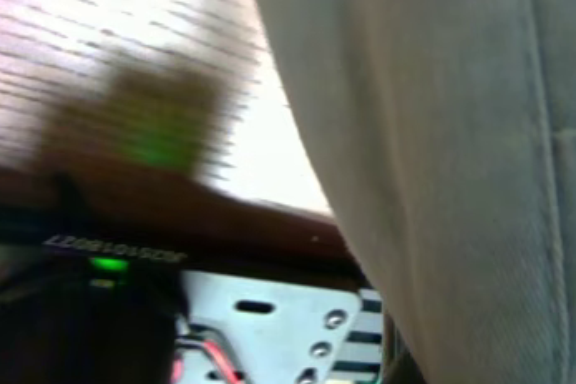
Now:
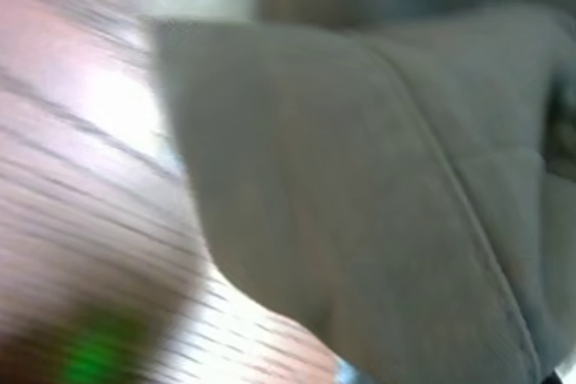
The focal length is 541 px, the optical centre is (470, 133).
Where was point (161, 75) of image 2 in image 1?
out of view
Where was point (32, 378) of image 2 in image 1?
[92, 153]
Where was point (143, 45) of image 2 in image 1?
out of view
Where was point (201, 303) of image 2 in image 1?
[239, 56]
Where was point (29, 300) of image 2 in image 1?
[64, 65]
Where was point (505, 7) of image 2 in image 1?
out of view
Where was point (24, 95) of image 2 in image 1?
out of view
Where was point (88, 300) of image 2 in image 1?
[124, 61]
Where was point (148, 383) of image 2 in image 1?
on the gripper
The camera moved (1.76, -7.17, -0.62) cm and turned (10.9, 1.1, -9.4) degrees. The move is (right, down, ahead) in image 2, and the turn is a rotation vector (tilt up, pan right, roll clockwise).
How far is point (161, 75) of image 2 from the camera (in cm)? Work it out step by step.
In image 1: out of view, so can't triangulate
Estimated depth ≈ 17.6 cm
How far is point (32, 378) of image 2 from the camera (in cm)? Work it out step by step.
In image 1: (92, 153)
Lens distortion: too large to triangulate
Estimated depth ≈ 20.4 cm
